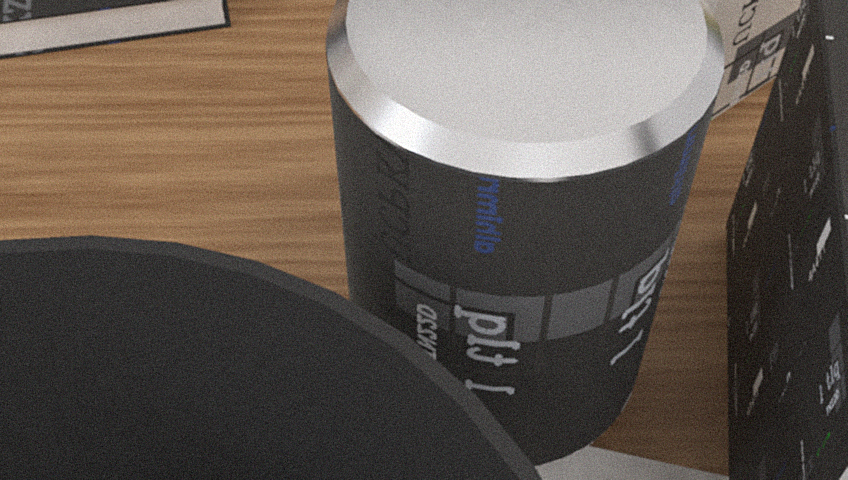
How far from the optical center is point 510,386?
22.0 centimetres

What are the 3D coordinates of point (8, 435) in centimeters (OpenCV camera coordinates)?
(-8.5, 4.0, 21.2)

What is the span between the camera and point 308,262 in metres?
0.298

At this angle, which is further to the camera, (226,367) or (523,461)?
(226,367)

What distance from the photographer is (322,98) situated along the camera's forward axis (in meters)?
0.342

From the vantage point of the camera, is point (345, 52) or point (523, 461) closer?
point (523, 461)

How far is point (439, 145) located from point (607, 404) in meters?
0.097

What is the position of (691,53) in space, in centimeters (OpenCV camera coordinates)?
(4.7, -3.3, 18.5)

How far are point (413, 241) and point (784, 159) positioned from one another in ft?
0.318

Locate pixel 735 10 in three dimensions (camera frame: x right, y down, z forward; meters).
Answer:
(0.089, -0.066, 0.298)

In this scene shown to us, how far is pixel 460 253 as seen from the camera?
18.9 centimetres

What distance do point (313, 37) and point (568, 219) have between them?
0.671ft

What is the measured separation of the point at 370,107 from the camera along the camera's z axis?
7.07 inches

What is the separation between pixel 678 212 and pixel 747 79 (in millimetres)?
149

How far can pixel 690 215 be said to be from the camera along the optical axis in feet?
1.014

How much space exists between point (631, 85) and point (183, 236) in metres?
0.166

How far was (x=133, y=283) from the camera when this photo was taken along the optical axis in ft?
0.596

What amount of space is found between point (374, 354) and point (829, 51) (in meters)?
0.118

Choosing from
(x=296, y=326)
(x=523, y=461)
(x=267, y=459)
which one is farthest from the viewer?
(x=267, y=459)

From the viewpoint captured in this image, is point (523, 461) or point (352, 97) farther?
point (352, 97)

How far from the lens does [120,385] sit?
206mm

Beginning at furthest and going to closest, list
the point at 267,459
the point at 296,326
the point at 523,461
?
the point at 267,459 → the point at 296,326 → the point at 523,461

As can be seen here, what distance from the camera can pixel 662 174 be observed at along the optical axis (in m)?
0.182
